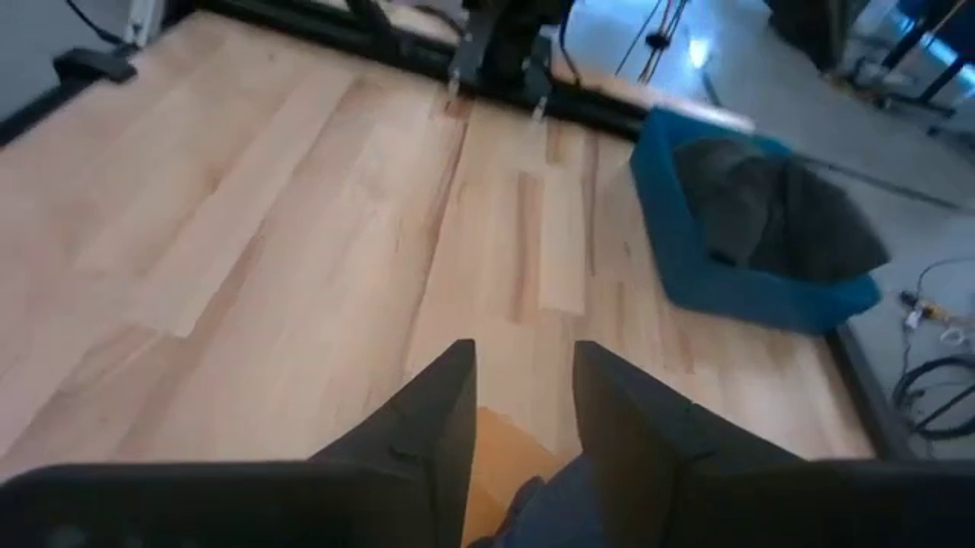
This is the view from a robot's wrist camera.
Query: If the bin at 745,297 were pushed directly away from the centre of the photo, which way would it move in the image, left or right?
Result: right
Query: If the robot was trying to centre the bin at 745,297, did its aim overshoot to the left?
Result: yes
